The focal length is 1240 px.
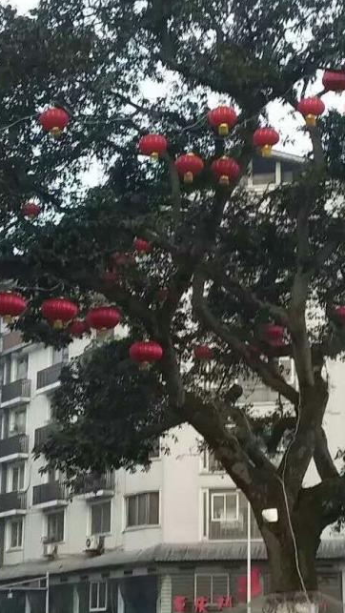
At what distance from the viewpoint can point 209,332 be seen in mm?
20317

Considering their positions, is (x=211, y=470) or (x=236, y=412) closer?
(x=236, y=412)

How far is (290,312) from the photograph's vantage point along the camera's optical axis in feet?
59.3

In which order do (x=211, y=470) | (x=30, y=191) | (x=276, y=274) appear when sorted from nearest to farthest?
1. (x=30, y=191)
2. (x=276, y=274)
3. (x=211, y=470)

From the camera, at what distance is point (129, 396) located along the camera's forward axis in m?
19.7

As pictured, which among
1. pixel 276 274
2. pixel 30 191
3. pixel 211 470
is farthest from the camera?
pixel 211 470

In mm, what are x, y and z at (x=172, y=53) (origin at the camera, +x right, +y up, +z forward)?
(8, 3541, 17555)

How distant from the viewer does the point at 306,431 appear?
18316 millimetres

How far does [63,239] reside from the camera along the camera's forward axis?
15648mm

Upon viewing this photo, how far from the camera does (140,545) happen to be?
45.8 meters

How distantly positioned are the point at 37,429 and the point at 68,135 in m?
38.4

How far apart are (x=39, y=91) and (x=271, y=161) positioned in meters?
27.2

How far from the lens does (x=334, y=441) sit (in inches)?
1762

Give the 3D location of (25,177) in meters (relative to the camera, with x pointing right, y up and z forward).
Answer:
(-1.90, 1.66, 16.16)

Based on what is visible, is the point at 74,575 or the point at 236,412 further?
the point at 74,575

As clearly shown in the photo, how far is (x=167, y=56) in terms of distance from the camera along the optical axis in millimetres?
17477

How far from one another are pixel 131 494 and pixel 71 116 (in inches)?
1248

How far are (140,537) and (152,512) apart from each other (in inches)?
42.4

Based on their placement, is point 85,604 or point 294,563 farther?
point 85,604

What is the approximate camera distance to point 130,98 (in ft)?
58.1

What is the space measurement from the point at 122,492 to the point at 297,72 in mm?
32069

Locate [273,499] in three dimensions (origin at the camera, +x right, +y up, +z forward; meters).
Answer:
(1.48, -2.80, 18.02)

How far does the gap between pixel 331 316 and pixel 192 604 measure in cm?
2577
